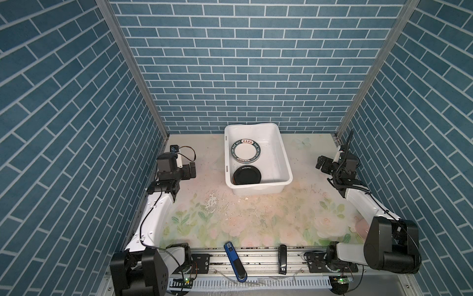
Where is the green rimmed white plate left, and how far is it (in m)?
(244, 151), 1.117 m
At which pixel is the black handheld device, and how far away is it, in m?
(282, 249), 0.750 m
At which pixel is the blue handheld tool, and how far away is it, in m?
(240, 273), 0.680 m
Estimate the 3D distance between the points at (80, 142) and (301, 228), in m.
0.944
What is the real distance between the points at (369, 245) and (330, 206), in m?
0.475
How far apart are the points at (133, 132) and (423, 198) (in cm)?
128.3
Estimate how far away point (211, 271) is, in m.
0.735
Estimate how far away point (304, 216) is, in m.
0.884
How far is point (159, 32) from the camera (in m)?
0.799
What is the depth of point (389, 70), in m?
0.845
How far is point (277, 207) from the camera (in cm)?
91.7
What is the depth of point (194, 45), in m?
0.841
